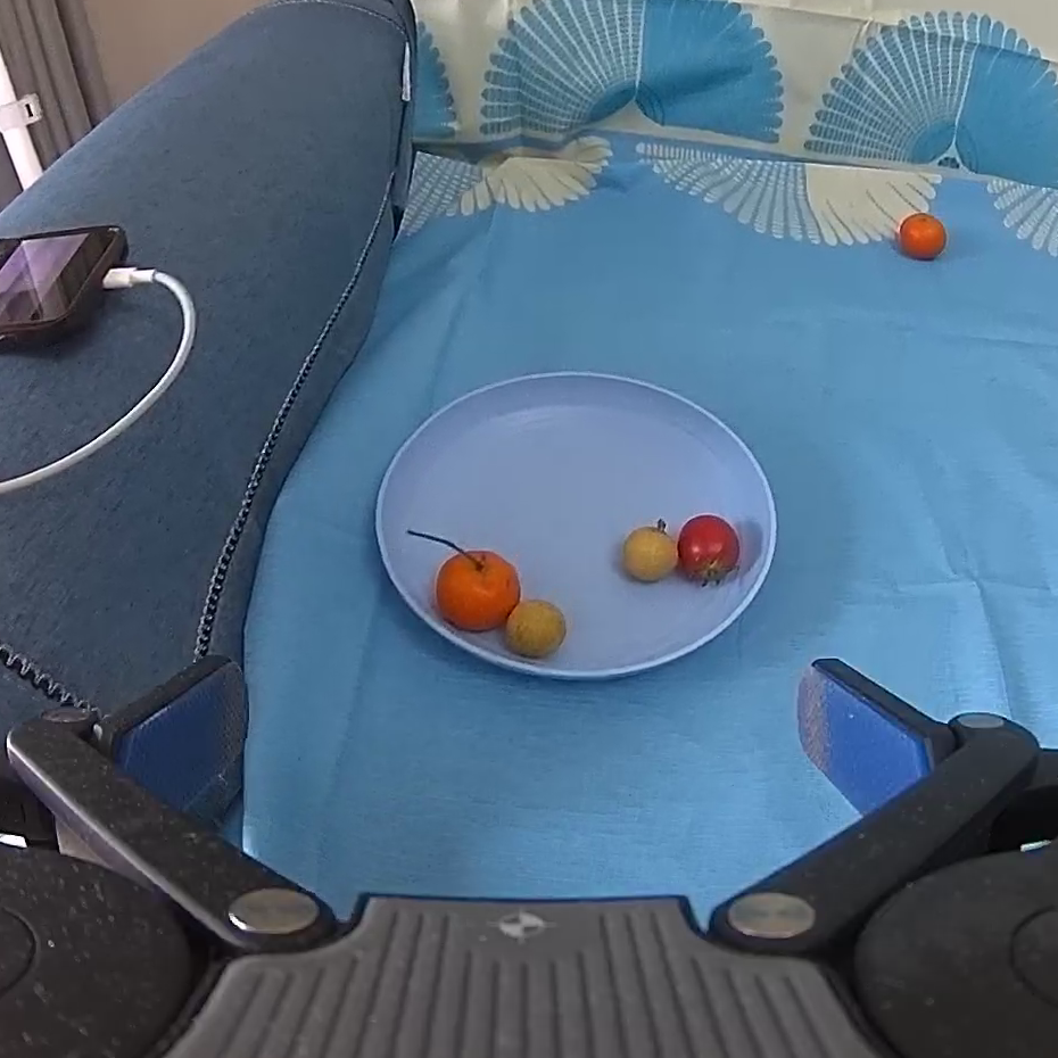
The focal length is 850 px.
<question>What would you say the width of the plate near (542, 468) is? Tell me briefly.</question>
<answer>Approximately 19.9 centimetres.</answer>
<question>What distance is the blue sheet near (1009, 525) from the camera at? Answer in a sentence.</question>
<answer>The blue sheet near (1009, 525) sits about 42.9 centimetres away.</answer>
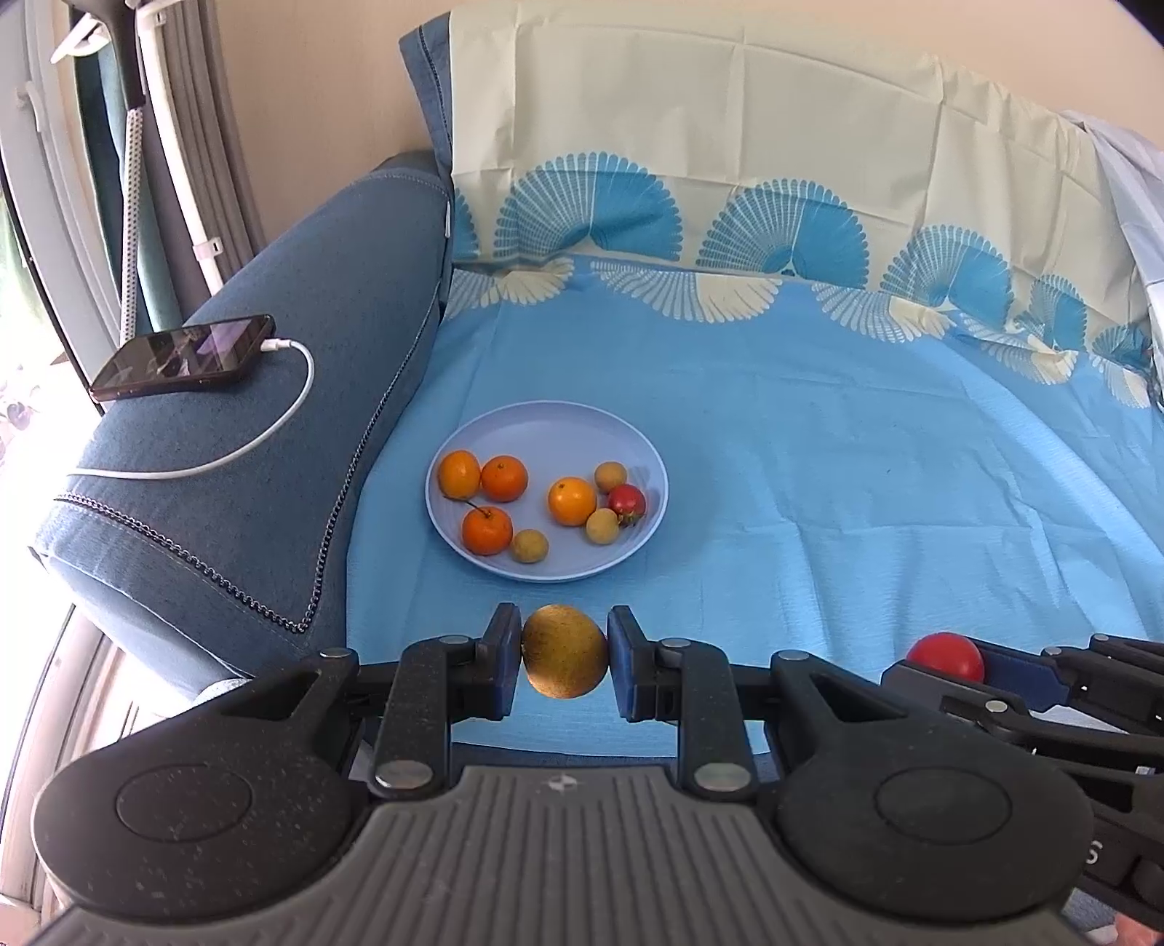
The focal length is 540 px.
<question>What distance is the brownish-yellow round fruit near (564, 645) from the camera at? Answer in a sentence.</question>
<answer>The brownish-yellow round fruit near (564, 645) sits about 13.0 centimetres away.</answer>
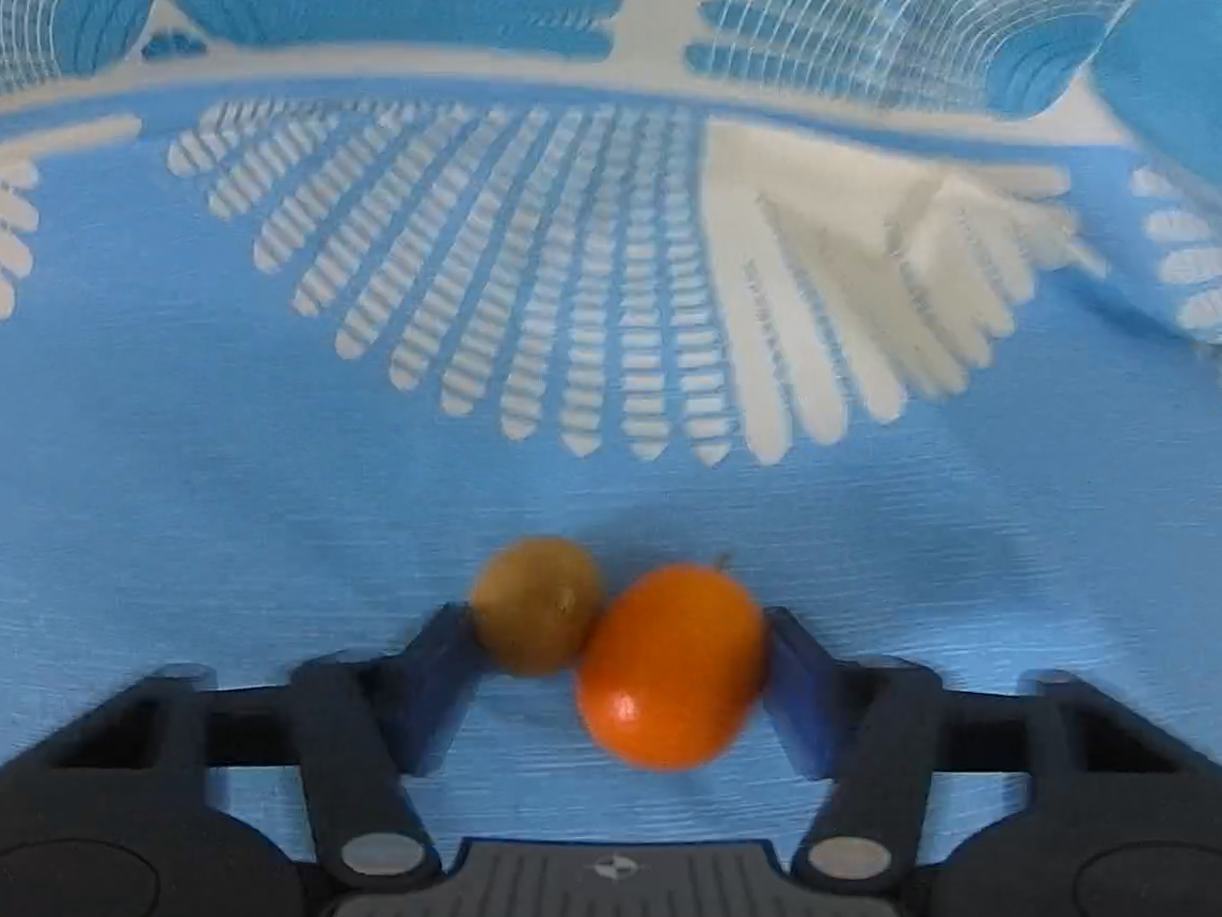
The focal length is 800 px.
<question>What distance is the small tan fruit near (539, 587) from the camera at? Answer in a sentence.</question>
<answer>The small tan fruit near (539, 587) sits about 14.9 centimetres away.</answer>
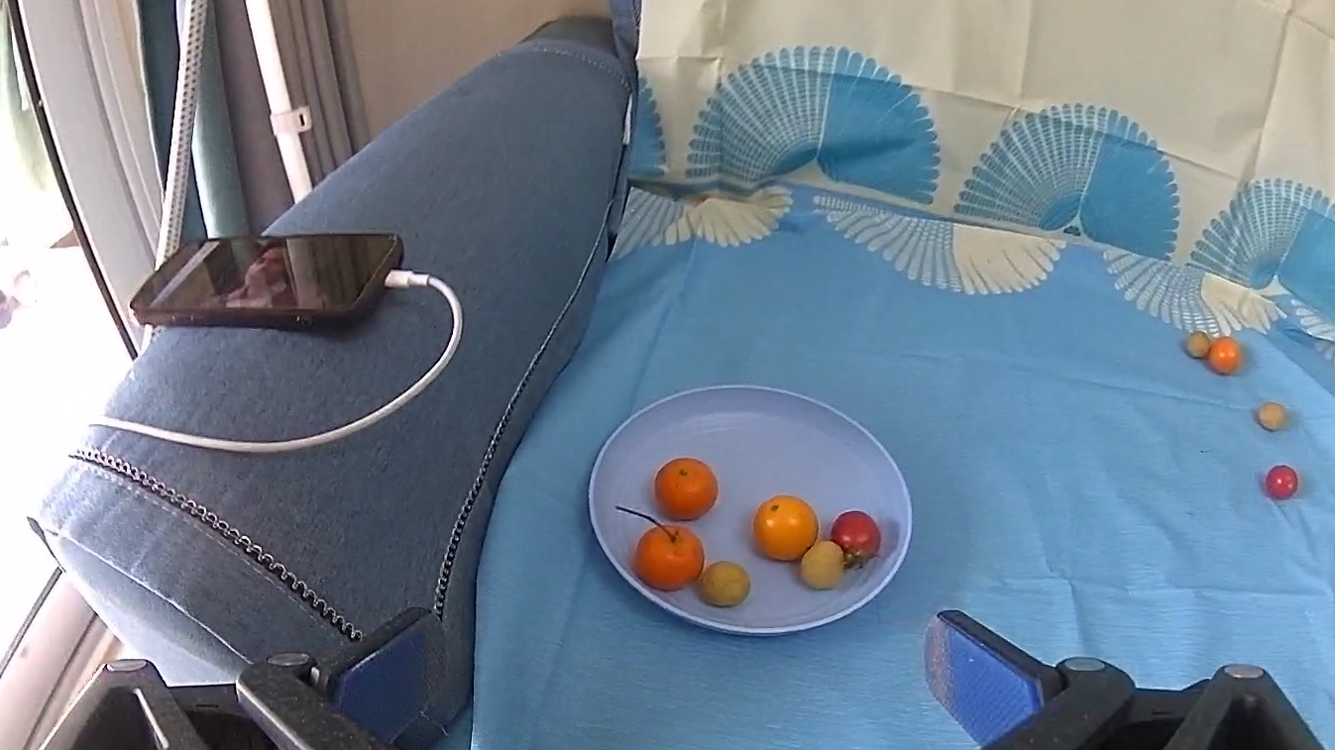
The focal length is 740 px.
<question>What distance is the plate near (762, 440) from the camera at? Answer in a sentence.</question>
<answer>The plate near (762, 440) sits about 50.2 centimetres away.</answer>
